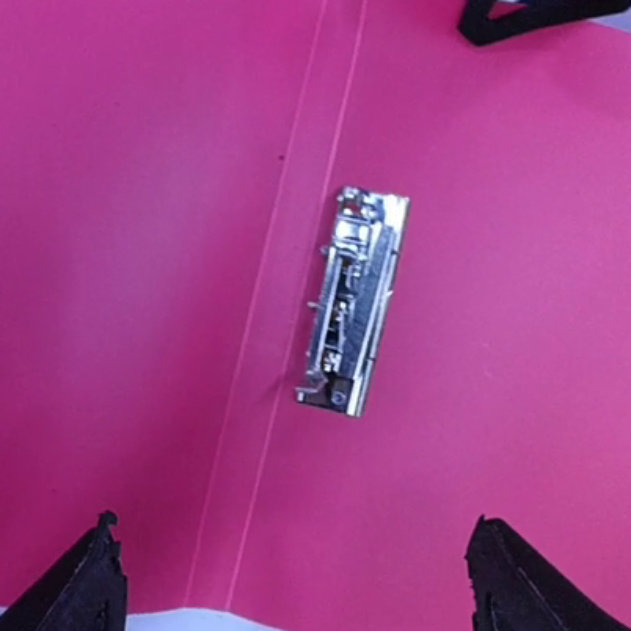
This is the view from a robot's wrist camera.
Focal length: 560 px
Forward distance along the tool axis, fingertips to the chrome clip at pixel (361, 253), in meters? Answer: 0.152
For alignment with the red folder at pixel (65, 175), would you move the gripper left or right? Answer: left
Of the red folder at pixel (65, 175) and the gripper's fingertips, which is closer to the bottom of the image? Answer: the gripper's fingertips
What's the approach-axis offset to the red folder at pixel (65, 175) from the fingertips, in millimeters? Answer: 151
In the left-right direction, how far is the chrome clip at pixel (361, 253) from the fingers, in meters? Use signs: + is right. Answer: +0.030
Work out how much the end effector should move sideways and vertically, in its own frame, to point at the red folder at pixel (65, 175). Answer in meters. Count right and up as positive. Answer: [-0.094, +0.031]
